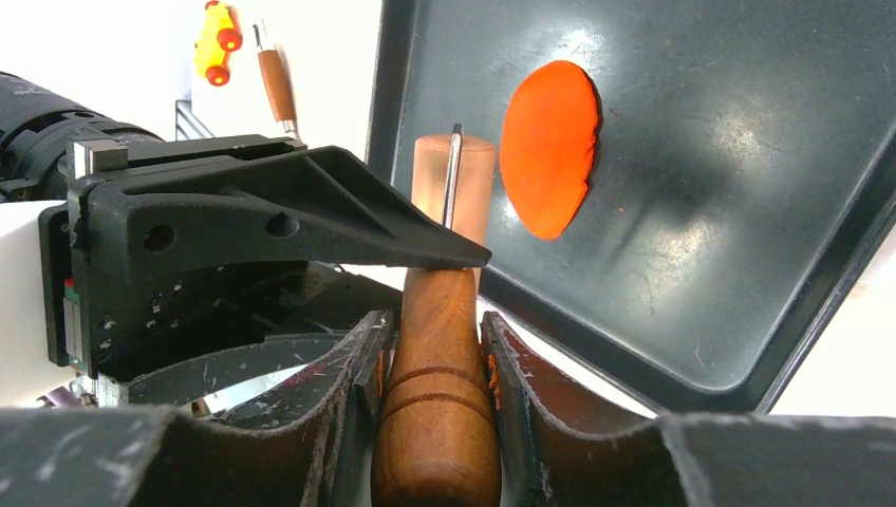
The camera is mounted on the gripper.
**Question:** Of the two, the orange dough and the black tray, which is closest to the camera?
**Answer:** the black tray

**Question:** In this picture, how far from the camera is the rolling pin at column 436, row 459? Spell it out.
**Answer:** nine centimetres

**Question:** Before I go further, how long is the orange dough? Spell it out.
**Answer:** twelve centimetres

